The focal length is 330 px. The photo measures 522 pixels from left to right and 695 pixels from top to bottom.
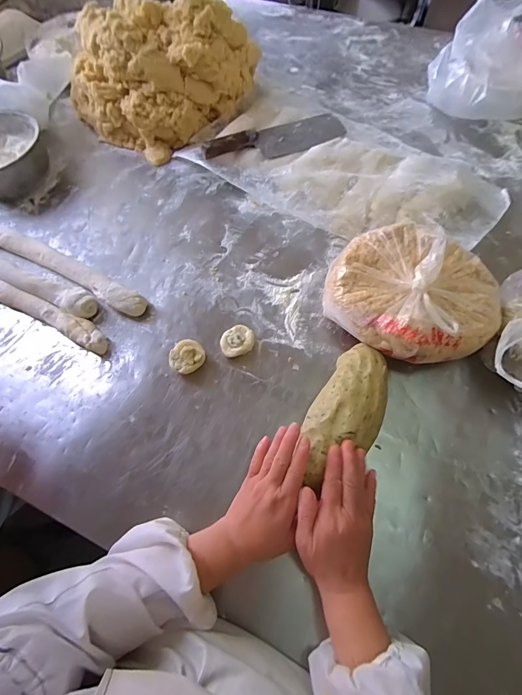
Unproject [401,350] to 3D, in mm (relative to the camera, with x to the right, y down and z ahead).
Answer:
(193, 4, 453)

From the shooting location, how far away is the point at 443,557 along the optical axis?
40.7 centimetres

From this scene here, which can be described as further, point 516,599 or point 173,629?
point 516,599

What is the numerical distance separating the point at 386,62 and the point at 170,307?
88.4cm

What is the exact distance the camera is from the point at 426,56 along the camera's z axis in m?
0.86

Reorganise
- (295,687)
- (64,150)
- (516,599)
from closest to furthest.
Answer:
(295,687), (516,599), (64,150)

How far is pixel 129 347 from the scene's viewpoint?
54.1 centimetres

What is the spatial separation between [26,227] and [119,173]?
220 millimetres

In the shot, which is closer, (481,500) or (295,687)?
(295,687)

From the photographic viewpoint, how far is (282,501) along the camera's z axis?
38.4 cm

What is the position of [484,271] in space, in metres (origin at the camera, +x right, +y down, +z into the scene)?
(0.313, -0.106, 0.459)

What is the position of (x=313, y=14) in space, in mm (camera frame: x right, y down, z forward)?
(159, -1003, 985)

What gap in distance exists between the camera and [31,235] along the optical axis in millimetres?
645

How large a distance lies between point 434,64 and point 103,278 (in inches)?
33.92

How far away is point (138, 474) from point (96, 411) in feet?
0.39

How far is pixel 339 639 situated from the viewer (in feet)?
1.10

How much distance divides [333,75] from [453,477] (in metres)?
0.96

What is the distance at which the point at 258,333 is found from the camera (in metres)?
0.54

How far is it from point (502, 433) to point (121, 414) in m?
0.55

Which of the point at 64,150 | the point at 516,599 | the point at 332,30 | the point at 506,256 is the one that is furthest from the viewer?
the point at 332,30

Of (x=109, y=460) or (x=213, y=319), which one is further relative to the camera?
(x=213, y=319)

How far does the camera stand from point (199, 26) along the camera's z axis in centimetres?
60.7

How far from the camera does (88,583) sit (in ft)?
1.04
